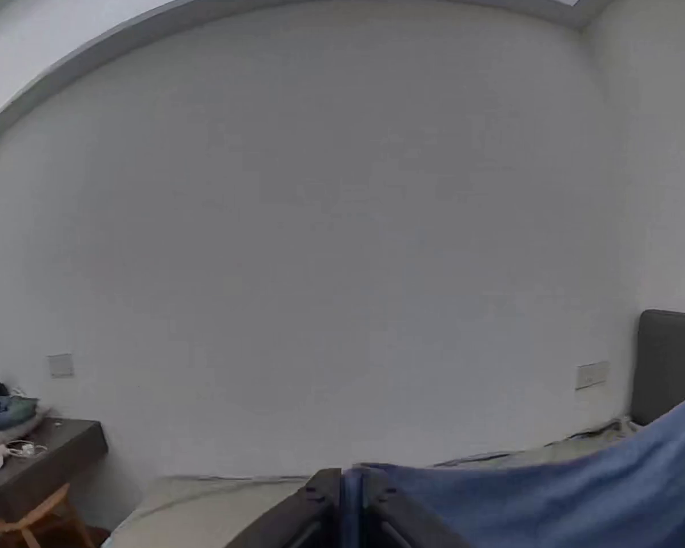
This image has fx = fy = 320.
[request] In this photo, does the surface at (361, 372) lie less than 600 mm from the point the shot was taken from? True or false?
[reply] false
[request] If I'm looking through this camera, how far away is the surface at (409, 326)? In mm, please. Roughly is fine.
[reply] 1008 mm
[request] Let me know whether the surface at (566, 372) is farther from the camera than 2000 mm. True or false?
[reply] false
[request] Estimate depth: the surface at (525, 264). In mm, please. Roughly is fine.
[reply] 1007 mm
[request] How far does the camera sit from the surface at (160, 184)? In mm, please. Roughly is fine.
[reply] 1042 mm
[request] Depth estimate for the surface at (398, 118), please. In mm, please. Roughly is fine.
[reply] 1031 mm
